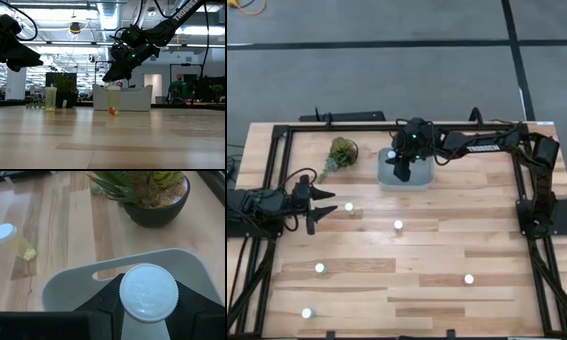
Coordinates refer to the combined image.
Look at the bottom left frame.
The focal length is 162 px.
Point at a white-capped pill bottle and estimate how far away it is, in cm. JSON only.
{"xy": [149, 291], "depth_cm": 7.1}
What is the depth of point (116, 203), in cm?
29.7
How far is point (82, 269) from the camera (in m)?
0.14
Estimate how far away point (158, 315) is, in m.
0.07
